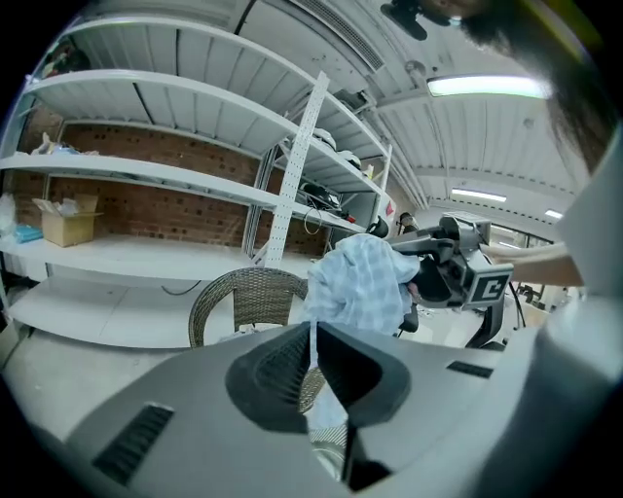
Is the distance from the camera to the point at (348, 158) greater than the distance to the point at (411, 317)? Yes.
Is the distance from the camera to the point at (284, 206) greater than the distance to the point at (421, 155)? No.
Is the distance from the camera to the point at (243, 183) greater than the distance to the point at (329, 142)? Yes.
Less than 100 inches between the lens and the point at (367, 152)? Yes.
